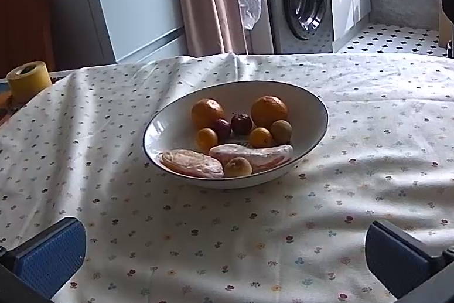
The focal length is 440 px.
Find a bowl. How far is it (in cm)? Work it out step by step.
Pixel: (170, 130)
Edges: (143, 147), (327, 124)
Size in the image = √((327 − 143)² + (147 − 124)²) = 185 px
Actual size ≈ 20.5 cm
Depth = focal length × actual size / size in the image = 440 × 20.5 / 185 = 48.8 cm
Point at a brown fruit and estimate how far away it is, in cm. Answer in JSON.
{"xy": [268, 109], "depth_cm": 51.5}
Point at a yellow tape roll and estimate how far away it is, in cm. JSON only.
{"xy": [27, 81], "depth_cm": 74.8}
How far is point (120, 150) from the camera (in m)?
0.551
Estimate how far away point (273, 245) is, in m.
0.374
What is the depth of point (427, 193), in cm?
38.6
